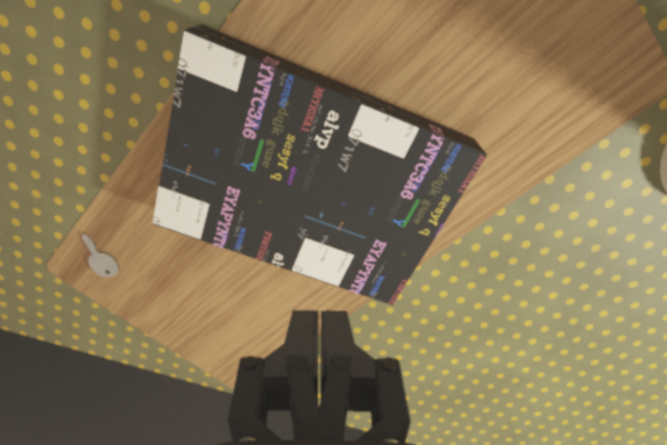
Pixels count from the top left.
Tell me how far the end effector's fingertips are from the key at pixel <100, 259>. Give it in centimetres.
I'd put it at 25.7 cm.
Where does point <77, 65> sit, left or right, with respect to the gripper?
Point <77, 65>? left.
am I lined up on point <329, 14> to within 4 cm
Answer yes or no.
no
How far forward of the tool tip is the book at pixel <304, 169>, along the tool axis? Give it in centimetres.
Still 13.0 cm.
How far apart are the jaw tips and point <331, 27>? Give it in centimetres.
approx 18.3 cm
I need to line up with the book at pixel <304, 169>. How far sideways? Give it in centimetres.
It's 1.0 cm left.
How much distance separates the camera from point <329, 14>? Give it in centimetres.
Looks like 23.9 cm.
